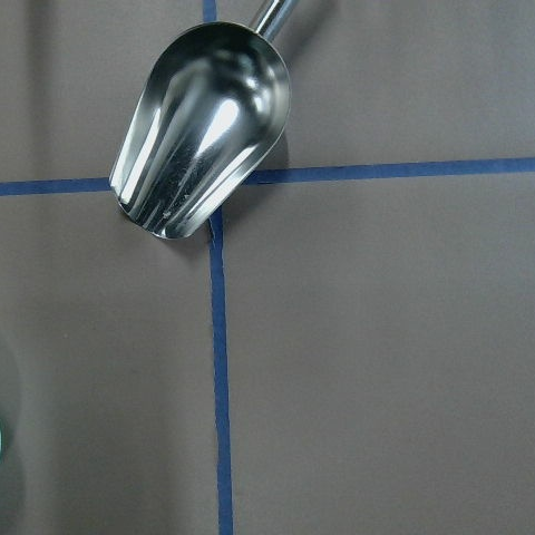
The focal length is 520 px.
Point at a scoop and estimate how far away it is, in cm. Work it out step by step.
Position in the image: (211, 114)
Edge pixels: (159, 235), (248, 28)
Apparent size = √((248 - 159)² + (235 - 28)²) = 225 px
True size ≈ 14.9 cm
Depth = focal length × true size / apparent size = 520 × 14.9 / 225 = 34.4 cm
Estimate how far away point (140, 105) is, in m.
0.35
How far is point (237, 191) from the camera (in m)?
0.38
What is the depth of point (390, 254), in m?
0.36
